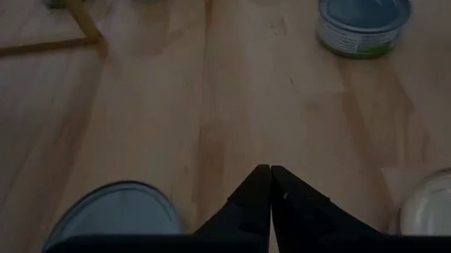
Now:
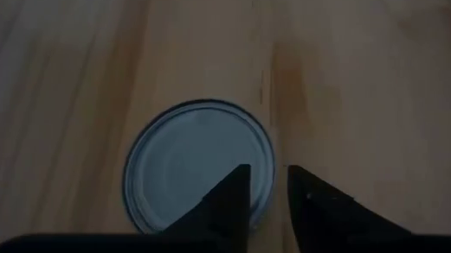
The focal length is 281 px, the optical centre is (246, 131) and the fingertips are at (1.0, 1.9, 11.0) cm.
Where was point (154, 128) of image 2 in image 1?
[79, 208]
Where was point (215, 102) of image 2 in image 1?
[137, 183]
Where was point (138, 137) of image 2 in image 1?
[63, 217]
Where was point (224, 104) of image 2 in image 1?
[141, 187]
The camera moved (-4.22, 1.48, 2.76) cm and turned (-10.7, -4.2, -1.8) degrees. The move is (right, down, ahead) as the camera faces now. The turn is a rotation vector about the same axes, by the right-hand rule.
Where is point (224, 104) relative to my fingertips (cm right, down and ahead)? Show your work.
Match in image 1: (141, 187)
Lens distortion: small
Without the rotation = (141, 187) rotated by (10.7, 4.2, 1.8) degrees = (165, 130)
Parallax in x = 165 − 224 = -59 px
Pixels from centre = 165 − 246 = -81 px
Depth = (focal length × move right − pixels from centre × move ahead) / parallax = (281 × (-4.22) − (-81) × 2.76) / (-59) = (-1185.82 − (-223.56)) / (-59) = -962.26 / (-59) = 16.3 cm
Right of the camera = (x − centre x) × depth / focal length = (224 − 246) × 16.3 / 281 = -1.3 cm
Down from the camera = (y − centre y) × depth / focal length = (104 − 131) × 16.3 / 281 = -1.6 cm
From the fingertips = (right, down, depth) − fingertips = (-1.3, -1.6, 16.3) − (1.0, 1.9, 11.0) = (-2.3, -3.5, 5.3) cm
Between the fingers? no
